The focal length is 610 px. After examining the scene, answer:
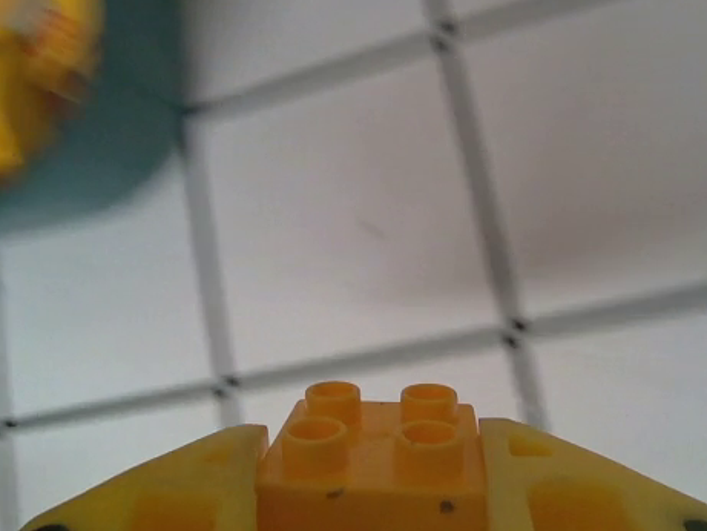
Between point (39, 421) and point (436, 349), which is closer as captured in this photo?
point (436, 349)

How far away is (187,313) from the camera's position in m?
0.218

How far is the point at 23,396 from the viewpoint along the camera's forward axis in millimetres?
236

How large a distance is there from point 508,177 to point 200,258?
111mm

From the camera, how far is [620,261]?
0.583 ft

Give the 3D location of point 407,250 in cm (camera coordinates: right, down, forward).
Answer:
(1.7, -0.5, 19.7)

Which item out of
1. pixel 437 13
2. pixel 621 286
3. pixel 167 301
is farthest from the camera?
pixel 167 301

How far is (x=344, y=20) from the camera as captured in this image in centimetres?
20.9

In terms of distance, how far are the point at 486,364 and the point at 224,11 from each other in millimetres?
159

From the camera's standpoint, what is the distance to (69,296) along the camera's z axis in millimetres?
234

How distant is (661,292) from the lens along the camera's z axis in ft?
0.571

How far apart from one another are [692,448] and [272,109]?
0.555 feet

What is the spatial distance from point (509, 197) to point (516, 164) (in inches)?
0.41

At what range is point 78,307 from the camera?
23.2cm

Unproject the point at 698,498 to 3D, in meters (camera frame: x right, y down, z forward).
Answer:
(0.095, 0.064, 0.167)

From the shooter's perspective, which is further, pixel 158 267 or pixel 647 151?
pixel 158 267

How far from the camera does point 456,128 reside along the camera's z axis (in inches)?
7.67
